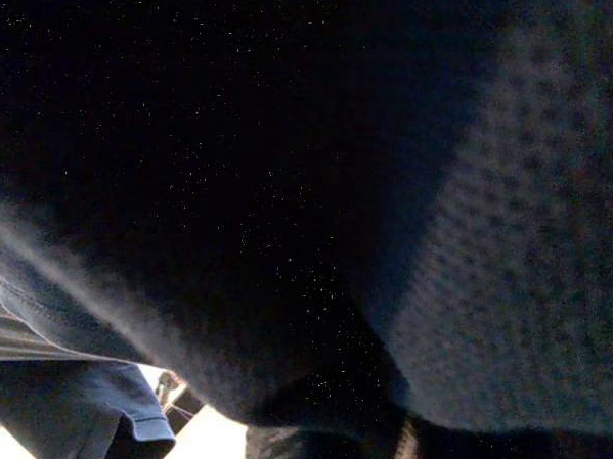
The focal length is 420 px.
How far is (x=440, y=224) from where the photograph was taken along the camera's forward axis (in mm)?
56

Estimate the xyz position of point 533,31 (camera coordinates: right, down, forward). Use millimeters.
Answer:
(23, -20, 41)

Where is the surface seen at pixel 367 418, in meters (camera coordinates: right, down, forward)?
(0.010, 0.031, 0.068)

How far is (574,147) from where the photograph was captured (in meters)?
0.042

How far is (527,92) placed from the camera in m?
0.042

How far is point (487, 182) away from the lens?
4.8cm

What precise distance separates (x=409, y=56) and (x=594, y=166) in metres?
0.024

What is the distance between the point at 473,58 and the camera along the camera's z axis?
44 millimetres

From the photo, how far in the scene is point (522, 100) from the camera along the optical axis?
4.2 centimetres

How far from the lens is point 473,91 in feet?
0.150

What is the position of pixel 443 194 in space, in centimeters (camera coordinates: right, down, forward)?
(1.8, -0.4, 5.3)

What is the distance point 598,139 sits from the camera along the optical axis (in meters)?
0.040

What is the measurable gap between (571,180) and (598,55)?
12 mm

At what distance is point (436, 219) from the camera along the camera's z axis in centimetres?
5.6
